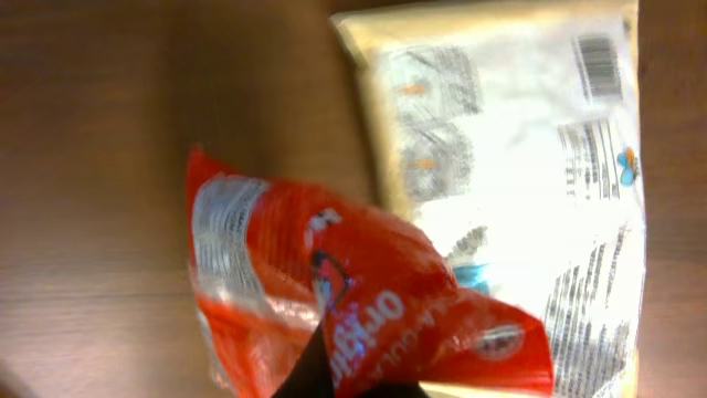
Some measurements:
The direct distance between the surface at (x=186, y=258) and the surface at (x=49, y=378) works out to 14 cm.
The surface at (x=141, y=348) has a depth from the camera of 23 cm.
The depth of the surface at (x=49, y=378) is 24 cm.
